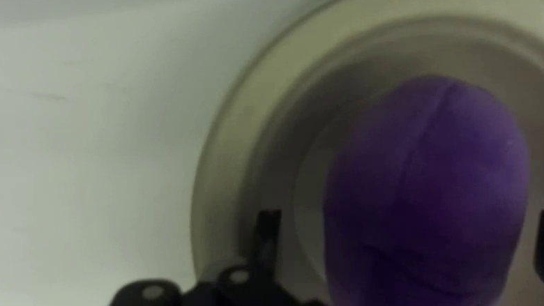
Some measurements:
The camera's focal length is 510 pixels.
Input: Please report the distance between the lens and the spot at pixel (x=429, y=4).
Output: About 6.8 inches.
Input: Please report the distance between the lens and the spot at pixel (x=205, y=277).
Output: About 4.8 inches.
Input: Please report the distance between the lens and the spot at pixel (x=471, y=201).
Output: About 5.3 inches.
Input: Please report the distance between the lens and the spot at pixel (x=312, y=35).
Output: About 6.8 inches.
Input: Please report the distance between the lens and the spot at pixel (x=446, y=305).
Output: About 5.5 inches.
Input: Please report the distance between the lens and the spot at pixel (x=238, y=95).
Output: About 6.8 inches.
